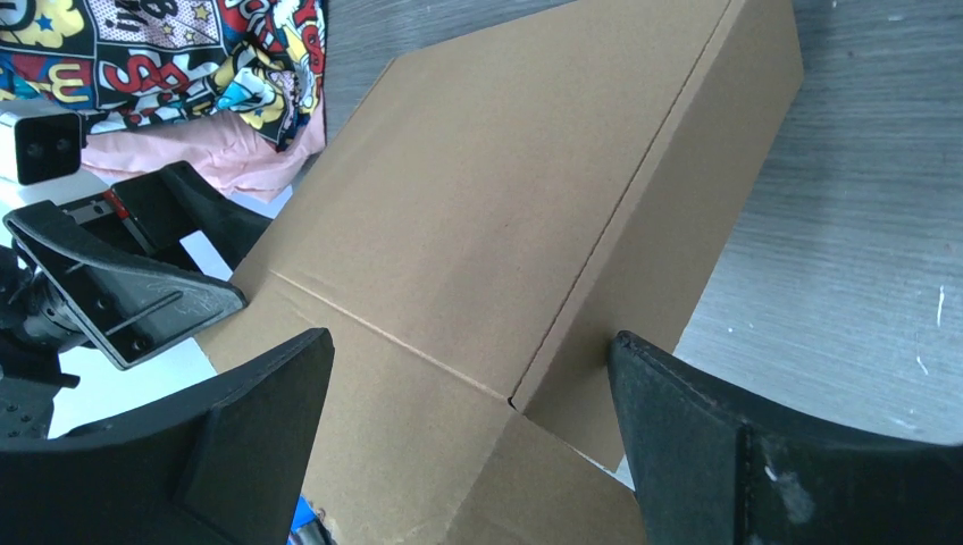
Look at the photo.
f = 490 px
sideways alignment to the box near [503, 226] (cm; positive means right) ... 1.2
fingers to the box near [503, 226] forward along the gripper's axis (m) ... 0.034
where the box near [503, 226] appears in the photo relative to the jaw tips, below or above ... above
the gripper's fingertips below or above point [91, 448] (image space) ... above
